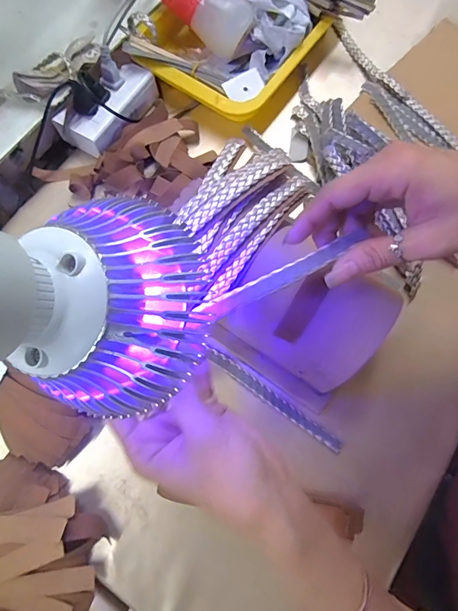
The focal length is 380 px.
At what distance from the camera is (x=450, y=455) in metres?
0.383

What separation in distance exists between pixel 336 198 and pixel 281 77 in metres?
0.307

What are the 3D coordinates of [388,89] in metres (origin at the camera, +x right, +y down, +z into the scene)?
(0.195, -0.266, 0.462)

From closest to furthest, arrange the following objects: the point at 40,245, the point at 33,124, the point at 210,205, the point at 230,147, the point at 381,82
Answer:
the point at 40,245 → the point at 210,205 → the point at 230,147 → the point at 33,124 → the point at 381,82

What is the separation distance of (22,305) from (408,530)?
40.8 cm

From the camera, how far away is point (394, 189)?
212 millimetres

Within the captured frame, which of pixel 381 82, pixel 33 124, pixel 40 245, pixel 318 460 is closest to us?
pixel 40 245

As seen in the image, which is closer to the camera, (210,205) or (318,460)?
(210,205)

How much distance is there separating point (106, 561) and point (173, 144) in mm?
440

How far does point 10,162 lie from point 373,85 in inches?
17.85

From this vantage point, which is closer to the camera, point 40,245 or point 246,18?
point 40,245

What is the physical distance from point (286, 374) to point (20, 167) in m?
0.392

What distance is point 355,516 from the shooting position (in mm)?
358

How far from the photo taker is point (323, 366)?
334 millimetres

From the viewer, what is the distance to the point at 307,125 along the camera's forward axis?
444mm

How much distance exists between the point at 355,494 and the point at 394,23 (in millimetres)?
584

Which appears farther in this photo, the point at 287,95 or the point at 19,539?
the point at 287,95

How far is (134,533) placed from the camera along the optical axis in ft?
1.159

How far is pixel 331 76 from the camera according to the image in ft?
1.600

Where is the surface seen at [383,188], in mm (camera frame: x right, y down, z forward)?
(86, -66, 213)

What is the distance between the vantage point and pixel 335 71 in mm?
487

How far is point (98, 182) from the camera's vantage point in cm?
43.7

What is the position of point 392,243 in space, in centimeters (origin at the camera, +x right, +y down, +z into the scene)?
(9.6, -3.7, 22.7)
